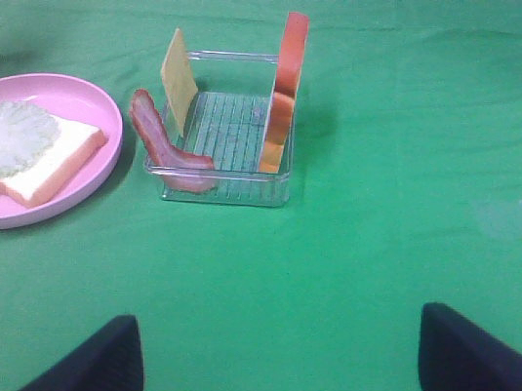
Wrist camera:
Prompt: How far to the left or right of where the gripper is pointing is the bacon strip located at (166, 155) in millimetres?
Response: Left by 92 millimeters.

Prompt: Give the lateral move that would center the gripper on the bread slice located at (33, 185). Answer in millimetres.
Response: Left by 210 millimeters.

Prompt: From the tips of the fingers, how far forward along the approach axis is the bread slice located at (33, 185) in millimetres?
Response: Approximately 329 millimeters.

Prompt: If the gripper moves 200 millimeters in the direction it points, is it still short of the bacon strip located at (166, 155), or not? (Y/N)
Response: Y.

